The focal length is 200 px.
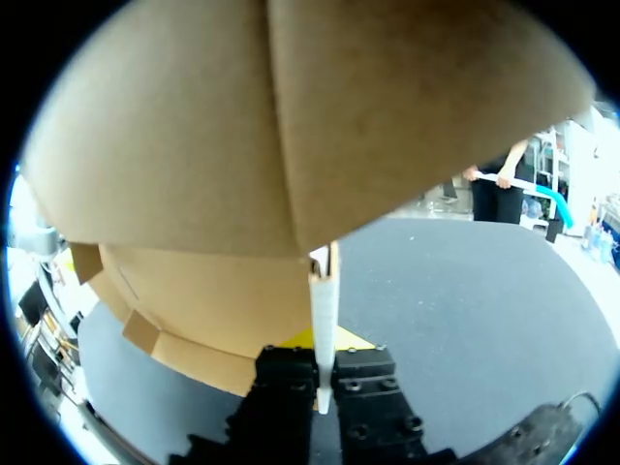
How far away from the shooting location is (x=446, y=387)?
126mm

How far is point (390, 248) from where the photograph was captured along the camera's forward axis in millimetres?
376

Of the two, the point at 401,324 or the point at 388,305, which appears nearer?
the point at 401,324

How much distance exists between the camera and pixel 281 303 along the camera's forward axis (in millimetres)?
109

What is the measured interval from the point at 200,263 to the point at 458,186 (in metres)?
4.239

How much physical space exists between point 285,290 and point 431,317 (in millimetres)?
190

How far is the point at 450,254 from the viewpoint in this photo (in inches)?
12.62

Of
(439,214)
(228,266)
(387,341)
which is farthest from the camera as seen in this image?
(439,214)

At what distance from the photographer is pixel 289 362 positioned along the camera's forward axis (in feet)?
0.223

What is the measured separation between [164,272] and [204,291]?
38 mm

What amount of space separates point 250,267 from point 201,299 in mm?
54

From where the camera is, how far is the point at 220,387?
4.90 inches

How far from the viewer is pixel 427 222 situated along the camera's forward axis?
1.543 ft

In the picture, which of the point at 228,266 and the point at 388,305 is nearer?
the point at 228,266

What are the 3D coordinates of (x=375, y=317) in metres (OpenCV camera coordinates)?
(0.061, 0.081, 0.227)

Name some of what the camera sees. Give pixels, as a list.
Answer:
- box (291, 145)

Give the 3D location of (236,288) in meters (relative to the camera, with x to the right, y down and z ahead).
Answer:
(-0.050, 0.023, 0.108)

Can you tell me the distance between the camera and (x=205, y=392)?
14.5 cm
